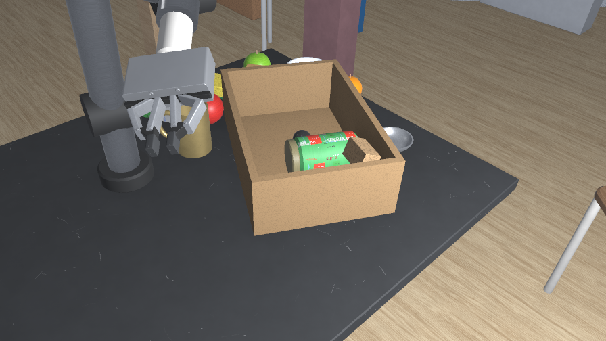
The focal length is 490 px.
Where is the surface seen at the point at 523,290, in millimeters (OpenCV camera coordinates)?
(763, 415, 1690)

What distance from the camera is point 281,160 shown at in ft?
3.271

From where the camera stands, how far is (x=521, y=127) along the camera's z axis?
2.484m

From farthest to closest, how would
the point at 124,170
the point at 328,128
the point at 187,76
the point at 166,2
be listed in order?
the point at 328,128, the point at 124,170, the point at 166,2, the point at 187,76

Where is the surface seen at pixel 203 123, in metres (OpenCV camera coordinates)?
(-0.195, -0.092, 0.962)

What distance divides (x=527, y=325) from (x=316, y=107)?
1.042 meters

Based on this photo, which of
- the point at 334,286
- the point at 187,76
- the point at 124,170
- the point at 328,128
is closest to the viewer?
the point at 187,76

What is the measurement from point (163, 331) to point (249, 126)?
519mm

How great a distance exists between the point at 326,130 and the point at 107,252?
1.699 ft

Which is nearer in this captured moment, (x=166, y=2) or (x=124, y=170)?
(x=166, y=2)

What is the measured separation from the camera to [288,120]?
1114 millimetres

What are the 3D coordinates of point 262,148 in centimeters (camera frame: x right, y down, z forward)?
(-8.6, -4.6, 102.7)

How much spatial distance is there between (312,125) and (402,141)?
0.662 ft

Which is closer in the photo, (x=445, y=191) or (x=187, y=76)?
(x=187, y=76)

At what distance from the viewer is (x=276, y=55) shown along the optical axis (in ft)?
4.490

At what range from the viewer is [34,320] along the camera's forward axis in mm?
697

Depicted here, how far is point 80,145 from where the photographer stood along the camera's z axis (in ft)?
3.338

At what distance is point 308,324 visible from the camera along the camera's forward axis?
2.321ft

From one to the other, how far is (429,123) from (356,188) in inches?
69.52

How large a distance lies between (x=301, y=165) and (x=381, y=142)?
0.153 m

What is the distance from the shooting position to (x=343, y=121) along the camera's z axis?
1069 millimetres

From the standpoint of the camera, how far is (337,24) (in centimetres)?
231.3

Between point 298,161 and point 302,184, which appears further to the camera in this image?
point 298,161
